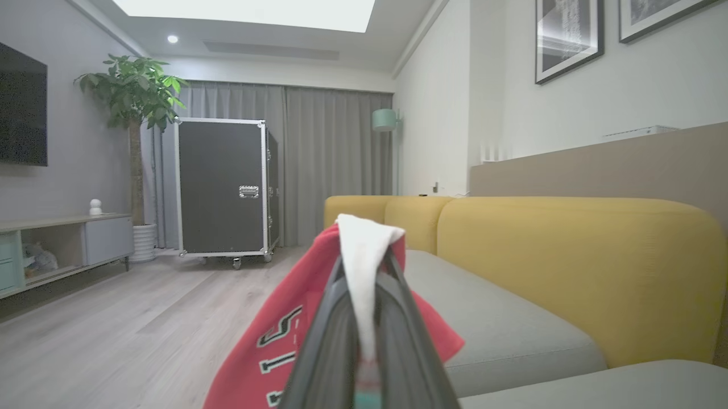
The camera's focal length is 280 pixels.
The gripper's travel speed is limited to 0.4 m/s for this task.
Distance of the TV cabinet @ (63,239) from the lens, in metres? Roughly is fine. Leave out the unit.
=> 1.8
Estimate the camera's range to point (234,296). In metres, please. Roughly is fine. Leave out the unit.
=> 1.8
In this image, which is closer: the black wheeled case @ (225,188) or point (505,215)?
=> point (505,215)
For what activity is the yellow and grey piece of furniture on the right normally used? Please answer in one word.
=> Sitting
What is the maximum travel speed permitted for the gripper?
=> 0.4 m/s
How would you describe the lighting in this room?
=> The room is evenly and brightly lit by ceiling lighting.
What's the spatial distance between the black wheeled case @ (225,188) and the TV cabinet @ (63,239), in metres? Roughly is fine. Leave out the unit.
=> 1.1
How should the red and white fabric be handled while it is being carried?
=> Grip it firmly and lift clear.
